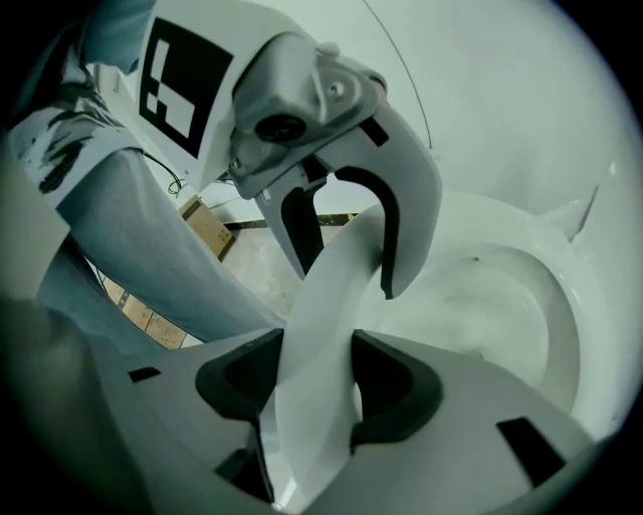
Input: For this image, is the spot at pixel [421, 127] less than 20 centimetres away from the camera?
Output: no
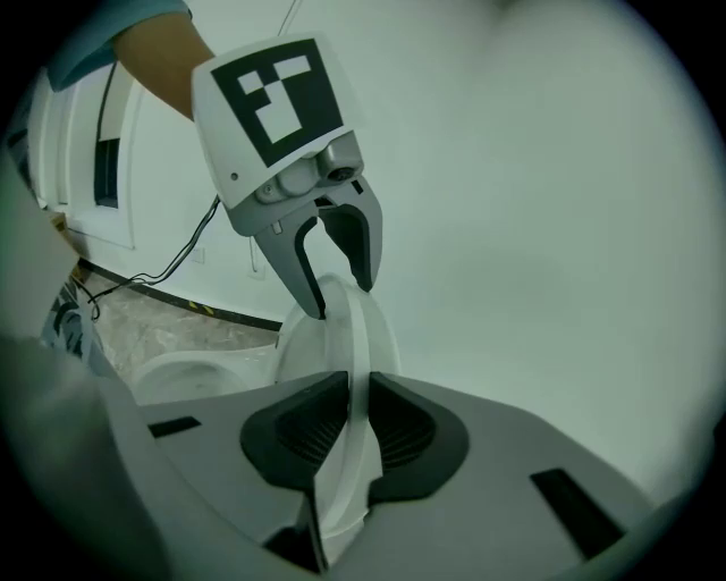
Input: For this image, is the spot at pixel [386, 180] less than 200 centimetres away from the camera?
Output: yes
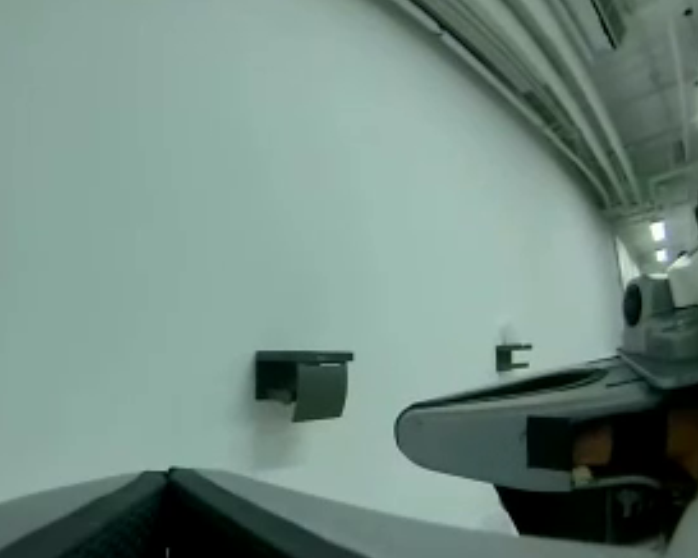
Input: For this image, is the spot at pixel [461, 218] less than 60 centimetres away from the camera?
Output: no
